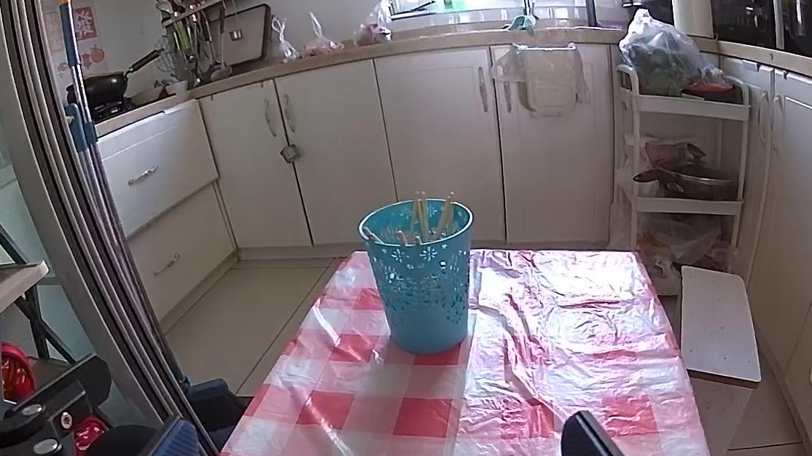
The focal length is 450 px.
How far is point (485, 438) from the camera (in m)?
0.41
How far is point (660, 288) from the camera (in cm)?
112.5
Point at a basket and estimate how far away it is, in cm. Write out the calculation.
Position in the image: (423, 282)
Endpoints: (374, 276), (468, 279)
Span in the image = √((468 − 374)² + (279 − 276)²) = 94 px
True span ≈ 10.7 cm
Distance from the camera = focal length × true span / span in the image = 450 × 10.7 / 94 = 51.2 cm
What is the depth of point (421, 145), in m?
1.40
